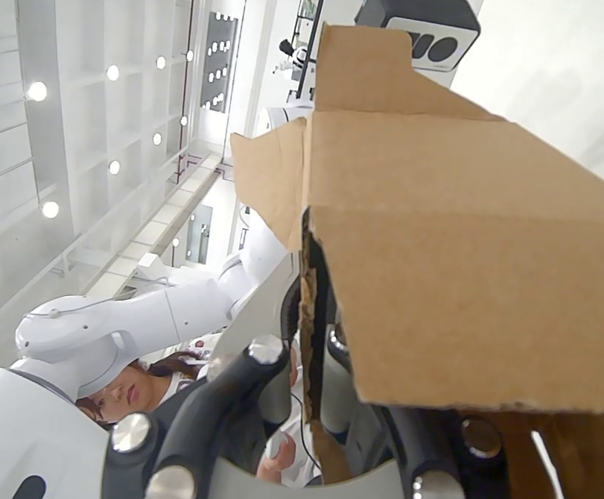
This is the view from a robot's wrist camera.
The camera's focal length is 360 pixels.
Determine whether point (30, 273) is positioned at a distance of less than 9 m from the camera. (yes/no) Yes.
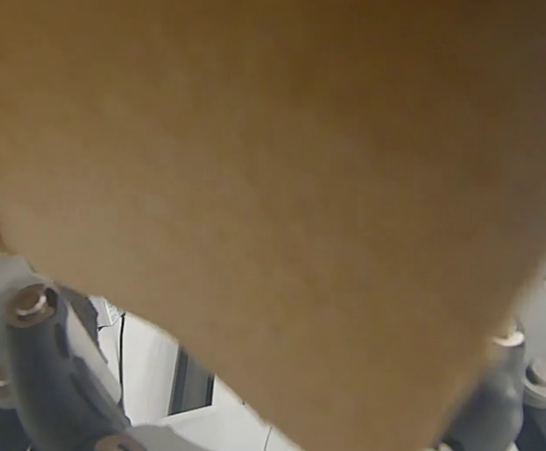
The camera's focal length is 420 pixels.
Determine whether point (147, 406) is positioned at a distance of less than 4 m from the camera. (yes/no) Yes.
